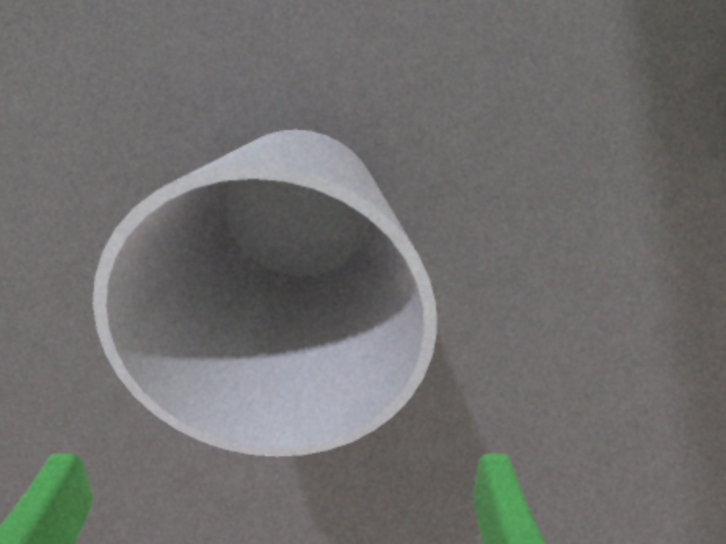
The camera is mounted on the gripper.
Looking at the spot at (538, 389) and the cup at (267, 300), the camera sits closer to the cup at (267, 300).
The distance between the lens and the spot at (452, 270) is 22 centimeters.
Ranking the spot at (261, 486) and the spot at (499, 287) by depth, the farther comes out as the spot at (261, 486).
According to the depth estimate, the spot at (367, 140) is 20 centimeters from the camera.
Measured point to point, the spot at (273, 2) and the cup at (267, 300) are 9 centimeters apart.
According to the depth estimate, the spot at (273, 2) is 18 centimeters from the camera.
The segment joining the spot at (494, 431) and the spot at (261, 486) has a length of 11 centimeters.
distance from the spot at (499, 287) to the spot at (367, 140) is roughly 8 centimeters
